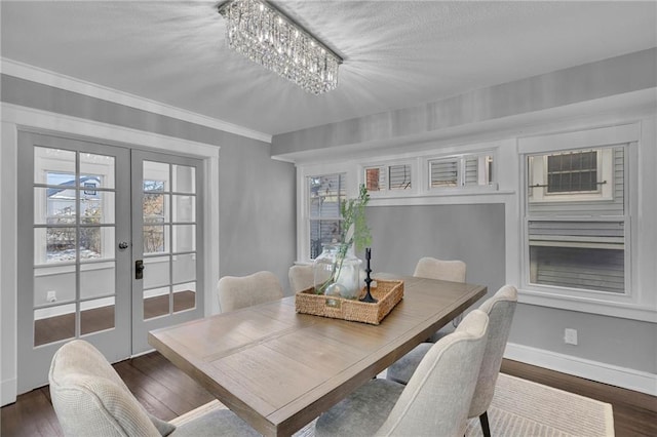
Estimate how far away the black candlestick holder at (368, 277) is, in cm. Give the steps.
Opposite edges: (366, 248), (371, 303)
True size ≈ 29.8 cm
Apparent size = √((371 − 366)² + (303 − 248)²) = 55 px
Focal length ≈ 330 px
Depth = focal length × true size / apparent size = 330 × 29.8 / 55 = 178.8 cm
